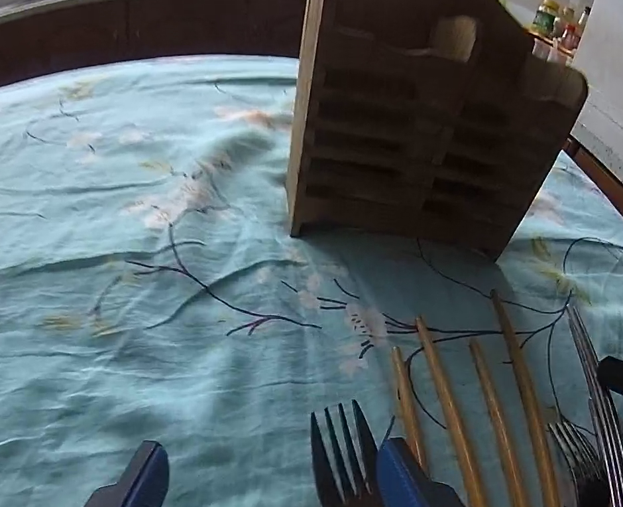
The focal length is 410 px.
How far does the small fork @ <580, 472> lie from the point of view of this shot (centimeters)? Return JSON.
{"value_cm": 17.5}
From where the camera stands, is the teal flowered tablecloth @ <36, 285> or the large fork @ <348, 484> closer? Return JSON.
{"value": "large fork"}
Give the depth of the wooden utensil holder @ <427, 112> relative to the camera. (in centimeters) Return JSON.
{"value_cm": 21.0}
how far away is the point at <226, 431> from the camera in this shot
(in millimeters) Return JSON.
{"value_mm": 160}
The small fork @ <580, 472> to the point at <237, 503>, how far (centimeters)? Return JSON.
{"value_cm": 18.8}
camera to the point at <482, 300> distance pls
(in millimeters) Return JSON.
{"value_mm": 251}
